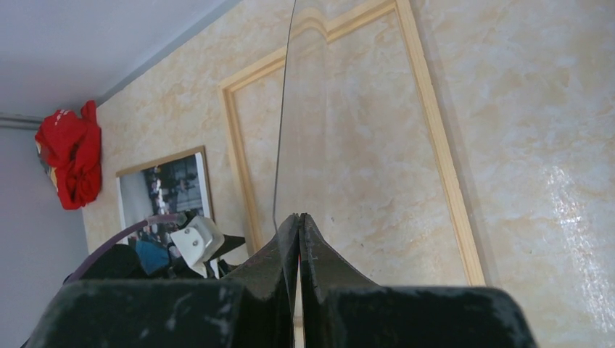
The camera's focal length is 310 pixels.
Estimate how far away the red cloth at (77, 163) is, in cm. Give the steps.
Actual size ≈ 23.6 cm
Edges: (61, 110), (89, 201)
Size in the image = √((89 - 61)² + (201 - 110)²) = 95 px
Depth = focal length × actual size / size in the image = 310 × 23.6 / 95 = 77.0 cm
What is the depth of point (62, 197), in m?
0.76
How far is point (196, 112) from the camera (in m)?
0.60
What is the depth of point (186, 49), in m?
0.61
